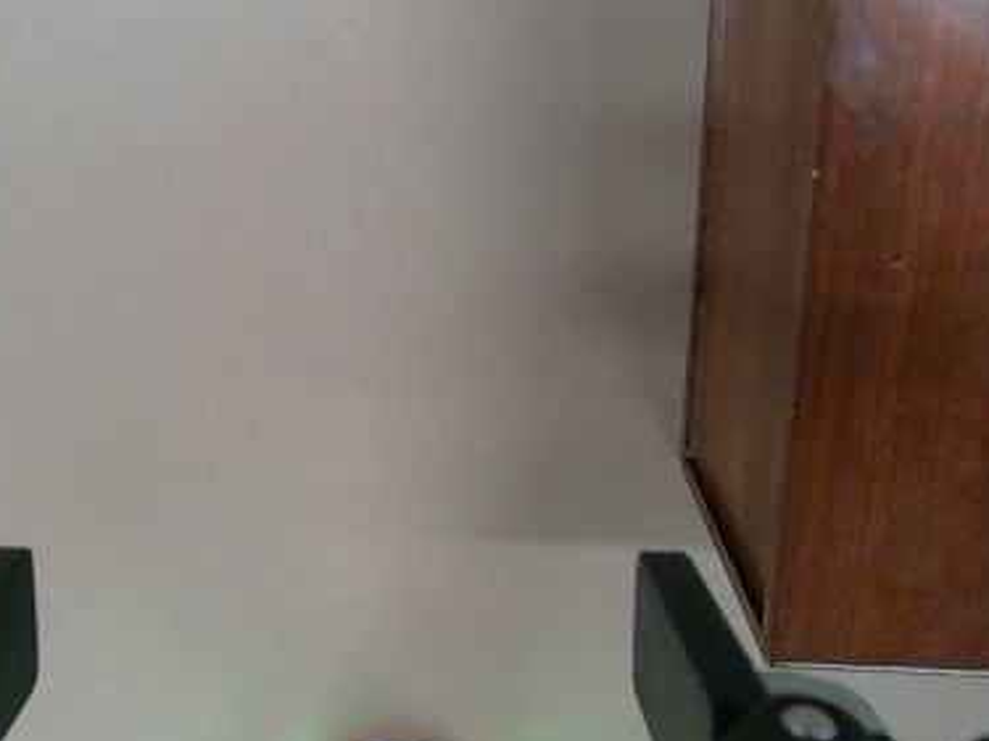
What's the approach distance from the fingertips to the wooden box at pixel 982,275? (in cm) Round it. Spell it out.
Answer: twenty-six centimetres
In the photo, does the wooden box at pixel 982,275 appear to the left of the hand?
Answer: no
